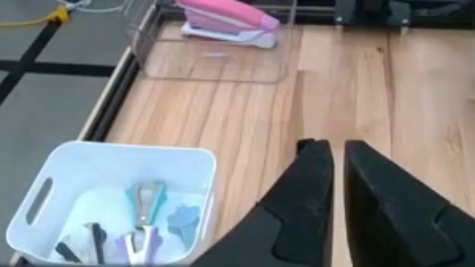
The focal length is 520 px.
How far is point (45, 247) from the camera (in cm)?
54.9
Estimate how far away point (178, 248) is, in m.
0.563
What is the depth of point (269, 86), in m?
0.773
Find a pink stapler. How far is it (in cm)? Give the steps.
Pixel: (223, 19)
Edges: (184, 11), (277, 27)
Span in the image = sqrt((277 - 184)^2 + (27 - 11)^2) = 94 px
Actual span: about 15.3 cm
Depth = focal length * actual span / span in the image = 520 * 15.3 / 94 = 84.6 cm
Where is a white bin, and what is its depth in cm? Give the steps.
Pixel: (89, 174)
Edges: (108, 246), (114, 144)
Span in the image = sqrt((114 - 108)^2 + (246 - 144)^2) = 102 px
Actual span: about 11.5 cm
Depth = focal length * actual span / span in the image = 520 * 11.5 / 102 = 58.6 cm
